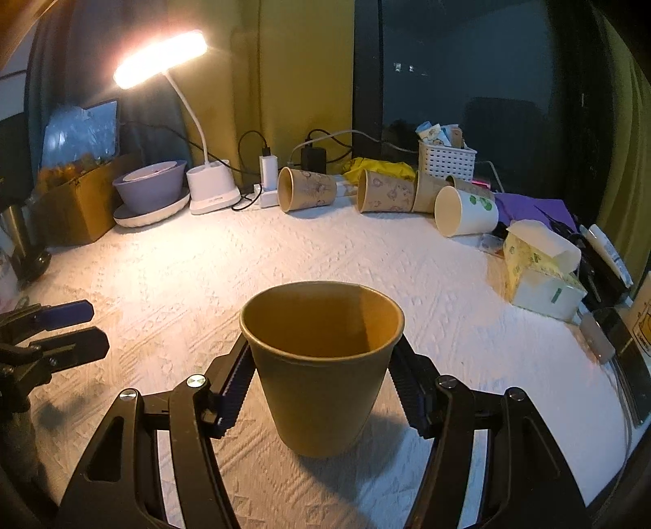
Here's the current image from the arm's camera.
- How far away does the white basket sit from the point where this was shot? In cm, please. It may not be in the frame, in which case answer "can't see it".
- It's about 37.3 centimeters away.
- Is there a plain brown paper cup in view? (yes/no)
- Yes
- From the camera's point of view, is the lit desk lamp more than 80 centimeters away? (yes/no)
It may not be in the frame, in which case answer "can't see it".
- No
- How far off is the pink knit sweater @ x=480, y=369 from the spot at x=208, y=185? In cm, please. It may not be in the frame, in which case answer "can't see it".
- can't see it
